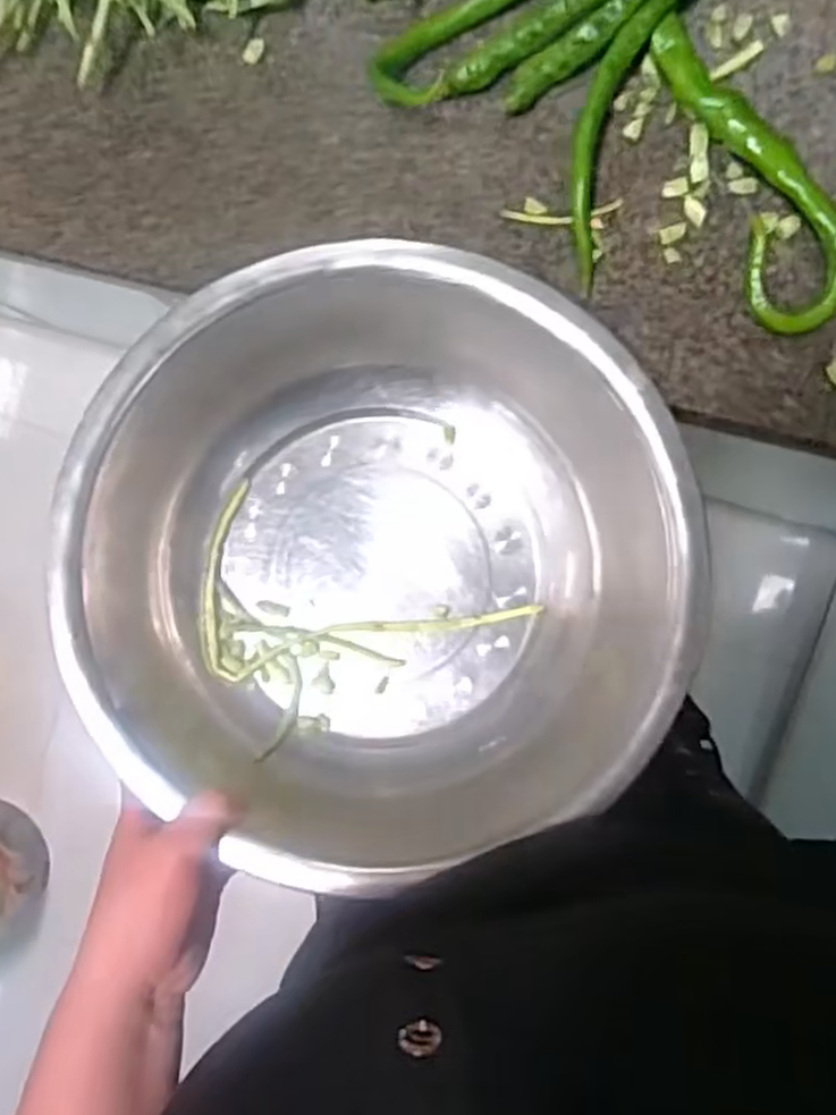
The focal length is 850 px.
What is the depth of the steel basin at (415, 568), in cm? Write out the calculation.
Endpoints: (46, 576), (706, 576)
Actual size ≈ 35.5 cm
Apparent size = 706 − 46 = 660 px
Distance from the camera = focal length × actual size ÷ apparent size = 850 × 35.5 ÷ 660 = 45.7 cm
